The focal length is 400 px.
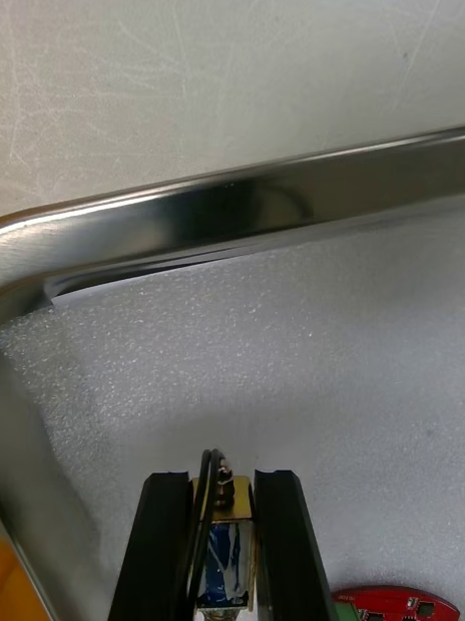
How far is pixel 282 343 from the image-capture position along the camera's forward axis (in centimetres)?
10.8

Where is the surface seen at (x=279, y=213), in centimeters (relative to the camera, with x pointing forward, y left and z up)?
(6.9, -0.8, 1.7)

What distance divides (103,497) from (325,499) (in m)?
0.07

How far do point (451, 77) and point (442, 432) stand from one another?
3.89 inches

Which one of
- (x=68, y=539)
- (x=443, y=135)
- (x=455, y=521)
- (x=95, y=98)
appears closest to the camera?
(x=443, y=135)

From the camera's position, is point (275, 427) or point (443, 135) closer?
point (443, 135)

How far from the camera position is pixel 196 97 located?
0.09 meters

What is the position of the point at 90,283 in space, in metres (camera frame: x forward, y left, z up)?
(0.097, 0.035, 0.007)

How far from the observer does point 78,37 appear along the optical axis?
3.26 inches

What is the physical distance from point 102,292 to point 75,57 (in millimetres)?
53

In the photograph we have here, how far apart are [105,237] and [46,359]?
0.05 m

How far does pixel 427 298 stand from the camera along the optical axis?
0.352 feet

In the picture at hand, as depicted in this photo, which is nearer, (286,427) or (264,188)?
(264,188)

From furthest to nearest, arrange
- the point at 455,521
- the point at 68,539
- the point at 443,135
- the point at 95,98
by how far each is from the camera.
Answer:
the point at 455,521
the point at 68,539
the point at 95,98
the point at 443,135

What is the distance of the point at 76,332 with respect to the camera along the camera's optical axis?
102 millimetres

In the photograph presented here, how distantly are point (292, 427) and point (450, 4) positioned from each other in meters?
0.11

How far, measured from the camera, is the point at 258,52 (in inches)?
3.42

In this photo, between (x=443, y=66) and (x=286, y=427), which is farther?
(x=286, y=427)

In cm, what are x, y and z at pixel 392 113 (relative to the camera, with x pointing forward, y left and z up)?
(9.4, -3.9, 4.8)

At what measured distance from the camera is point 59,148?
3.53 inches

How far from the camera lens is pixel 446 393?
118mm

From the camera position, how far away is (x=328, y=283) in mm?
103

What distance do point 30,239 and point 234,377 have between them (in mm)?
64
